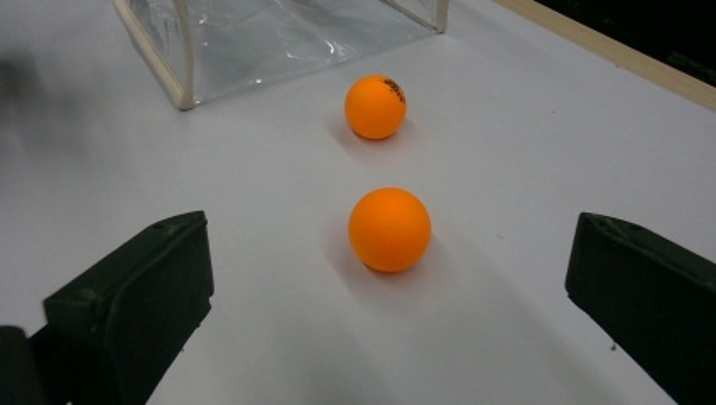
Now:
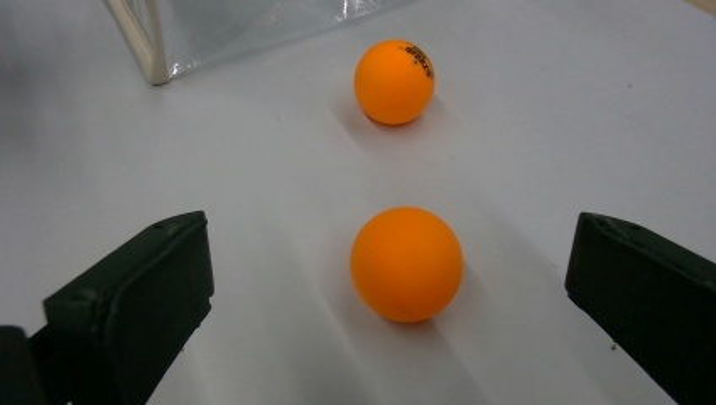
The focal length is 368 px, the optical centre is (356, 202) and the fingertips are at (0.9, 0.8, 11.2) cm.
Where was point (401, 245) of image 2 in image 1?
[386, 211]
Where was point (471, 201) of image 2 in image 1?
[439, 194]
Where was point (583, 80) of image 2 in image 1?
[520, 107]
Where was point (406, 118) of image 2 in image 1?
[385, 134]
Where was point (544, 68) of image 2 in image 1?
[490, 98]
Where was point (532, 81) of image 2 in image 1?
[481, 108]
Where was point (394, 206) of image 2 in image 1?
[379, 187]
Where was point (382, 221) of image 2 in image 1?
[371, 197]
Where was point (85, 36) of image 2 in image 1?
[120, 72]
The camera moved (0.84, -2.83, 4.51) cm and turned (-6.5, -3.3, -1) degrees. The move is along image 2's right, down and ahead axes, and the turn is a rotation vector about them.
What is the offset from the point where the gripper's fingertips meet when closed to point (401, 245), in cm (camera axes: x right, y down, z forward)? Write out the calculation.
Same point in image 1: (386, 211)
Lens distortion: small
With the camera's turn undone = (386, 211) rotated by (6.5, 3.3, 1) degrees = (408, 170)
Disparity in y = 170 - 245 = -75 px
Pixels from centre = 170 - 202 = -32 px
Depth = (focal length · move down - pixels from centre · move ahead) / disparity = (368 · (-2.83) - (-32) · 4.51) / (-75) = (-1041.44 - (-144.32)) / (-75) = -897.12 / (-75) = 12.0 cm
Right of the camera = (x - centre x) · depth / focal length = (401 - 356) · 12.0 / 368 = 1.5 cm
Down from the camera = (y - centre y) · depth / focal length = (245 - 202) · 12.0 / 368 = 1.4 cm
From the fingertips = (right, down, depth) - fingertips = (1.5, 1.4, 12.0) - (0.9, 0.8, 11.2) = (0.6, 0.6, 0.8) cm
Would the fingertips close on that exact spot? yes
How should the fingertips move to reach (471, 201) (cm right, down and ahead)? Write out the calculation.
Same point in image 1: (439, 194)
Lens distortion: small
With the camera's turn undone = (439, 194) rotated by (6.5, 3.3, 1) degrees = (463, 153)
Disparity in y = 153 - 201 = -48 px
Pixels from centre = 153 - 202 = -49 px
Depth = (focal length · move down - pixels from centre · move ahead) / disparity = (368 · (-2.83) - (-49) · 4.51) / (-48) = (-1041.44 - (-220.99)) / (-48) = -820.45 / (-48) = 17.1 cm
Right of the camera = (x - centre x) · depth / focal length = (471 - 356) · 17.1 / 368 = 5.3 cm
Down from the camera = (y - centre y) · depth / focal length = (201 - 202) · 17.1 / 368 = 0.0 cm
From the fingertips = (right, down, depth) - fingertips = (5.3, 0.0, 17.1) - (0.9, 0.8, 11.2) = (4.4, -0.8, 5.9) cm
Would the fingertips close on that exact spot? no
